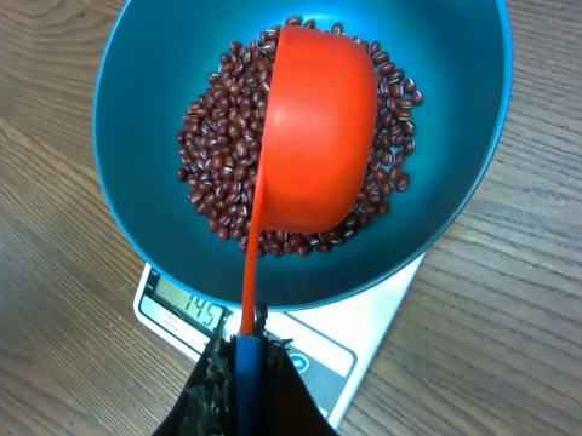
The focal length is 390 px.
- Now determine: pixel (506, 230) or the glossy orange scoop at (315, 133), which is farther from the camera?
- Pixel (506, 230)
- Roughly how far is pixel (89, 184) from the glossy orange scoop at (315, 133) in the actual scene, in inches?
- Approximately 10.0 inches
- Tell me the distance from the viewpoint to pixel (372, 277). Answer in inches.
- Approximately 5.3 inches
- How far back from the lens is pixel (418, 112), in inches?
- Approximately 7.4 inches
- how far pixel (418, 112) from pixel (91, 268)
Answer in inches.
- Approximately 10.1 inches
